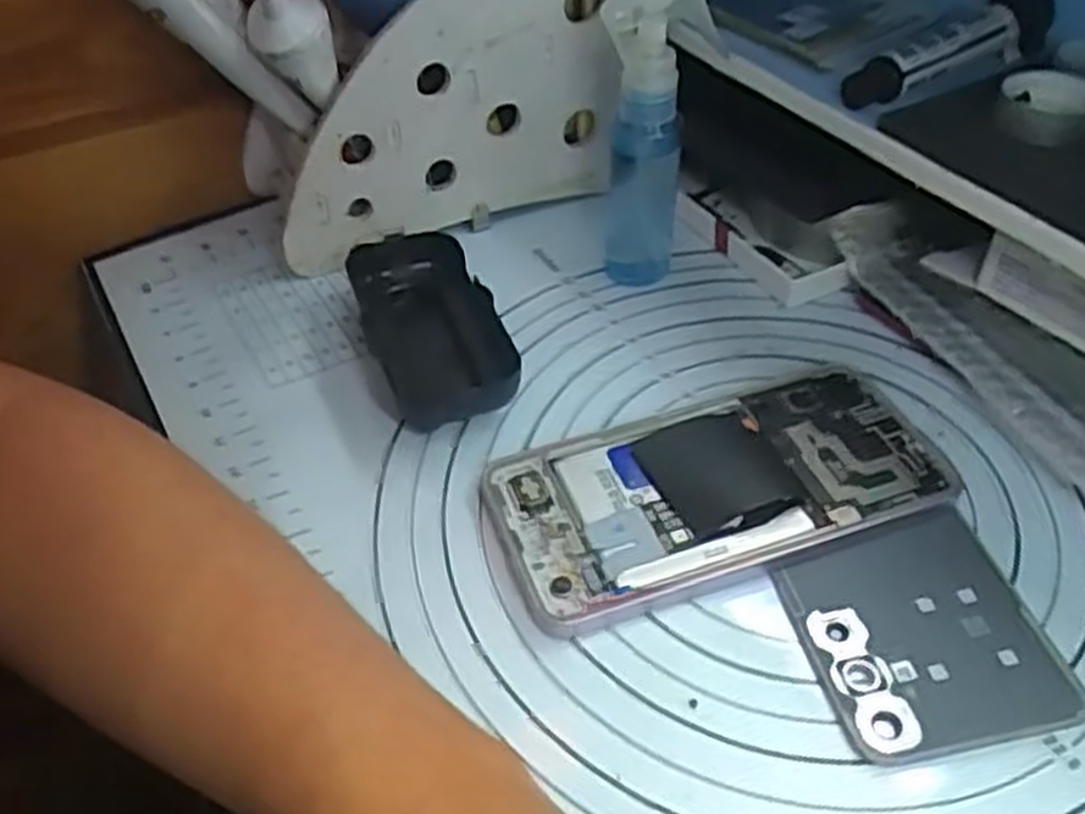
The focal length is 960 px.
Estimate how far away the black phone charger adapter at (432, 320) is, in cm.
40.9
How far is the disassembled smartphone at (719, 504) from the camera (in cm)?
34.9
